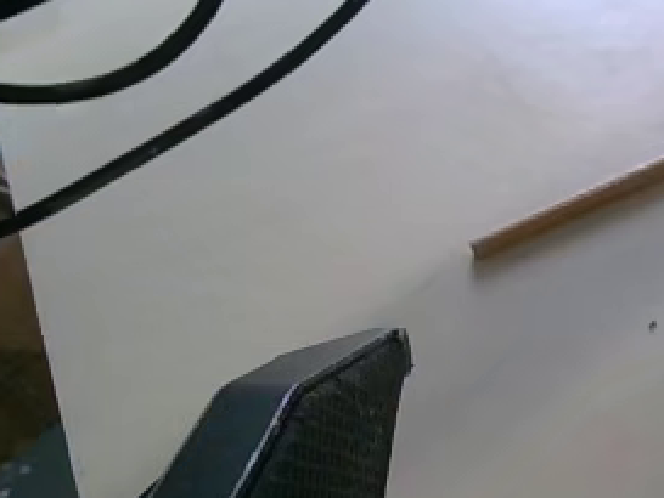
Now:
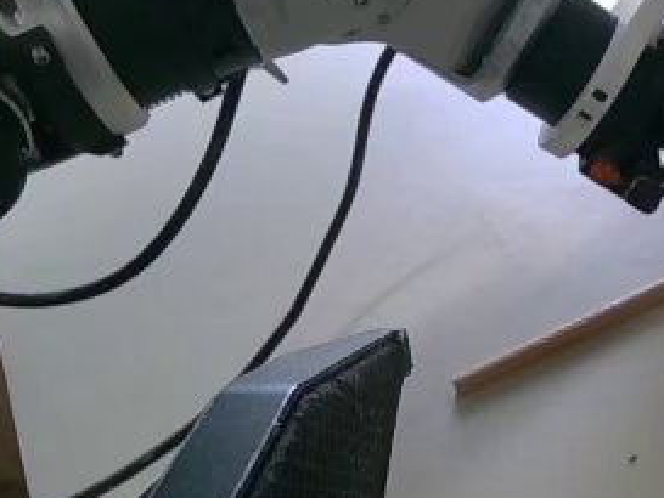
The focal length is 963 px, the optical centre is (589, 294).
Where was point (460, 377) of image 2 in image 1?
[478, 240]
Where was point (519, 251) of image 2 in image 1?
[542, 113]
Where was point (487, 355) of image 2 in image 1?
[508, 217]
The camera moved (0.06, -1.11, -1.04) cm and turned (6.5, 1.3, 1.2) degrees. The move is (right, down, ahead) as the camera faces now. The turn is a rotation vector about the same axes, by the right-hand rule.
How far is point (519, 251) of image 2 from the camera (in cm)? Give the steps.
Same point in image 1: (542, 113)
Lens distortion: small
Corrected for the turn = (542, 113) rotated by (-6.5, -1.3, -1.2) degrees = (518, 225)
Parallax in y = 225 - 251 = -26 px
Pixels from centre = 225 - 294 = -69 px
Depth = (focal length · move down - pixels from centre · move ahead) / parallax = (963 · (-1.11) - (-69) · (-1.04)) / (-26) = (-1068.93 - 71.76) / (-26) = -1140.69 / (-26) = 43.9 cm
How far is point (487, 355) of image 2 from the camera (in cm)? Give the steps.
Same point in image 1: (508, 217)
Lens distortion: small
Corrected for the turn = (508, 217) rotated by (-6.5, -1.3, -1.2) degrees = (486, 328)
Parallax in y = 328 - 355 = -27 px
Pixels from centre = 328 - 294 = 34 px
Depth = (focal length · move down - pixels from centre · move ahead) / parallax = (963 · (-1.11) - 34 · (-1.04)) / (-27) = (-1068.93 - (-35.36)) / (-27) = -1033.57 / (-27) = 38.3 cm
